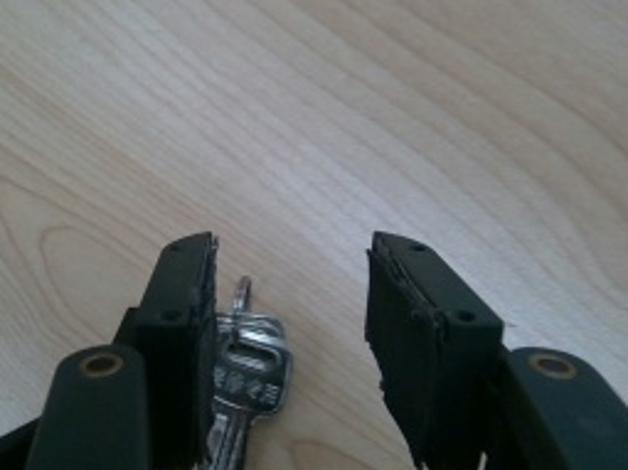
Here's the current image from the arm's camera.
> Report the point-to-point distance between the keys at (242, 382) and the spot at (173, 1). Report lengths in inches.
5.1 inches.
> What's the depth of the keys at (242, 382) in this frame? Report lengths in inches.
5.6 inches.
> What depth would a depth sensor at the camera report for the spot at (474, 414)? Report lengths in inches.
3.0 inches.
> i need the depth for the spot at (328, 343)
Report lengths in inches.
6.2 inches.
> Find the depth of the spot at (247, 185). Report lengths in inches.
6.6 inches.
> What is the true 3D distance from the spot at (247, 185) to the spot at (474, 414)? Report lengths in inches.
4.2 inches.
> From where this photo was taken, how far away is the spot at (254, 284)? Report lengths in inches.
6.3 inches.
